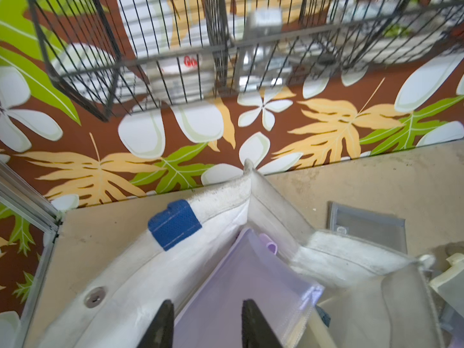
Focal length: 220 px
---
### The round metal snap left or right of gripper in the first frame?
left

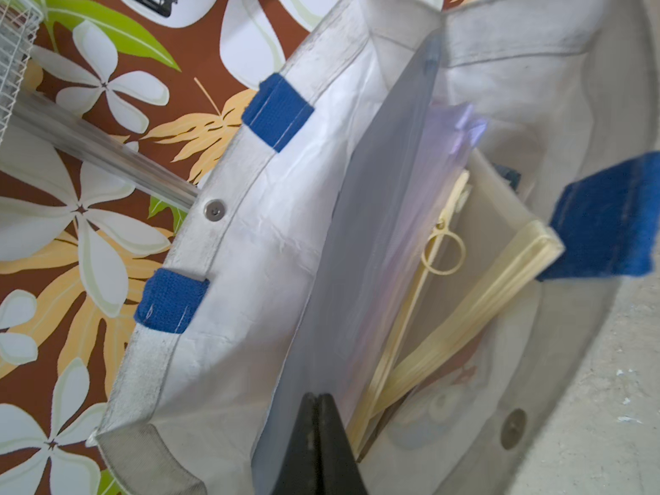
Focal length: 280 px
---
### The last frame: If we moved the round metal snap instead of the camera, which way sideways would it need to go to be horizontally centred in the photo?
left

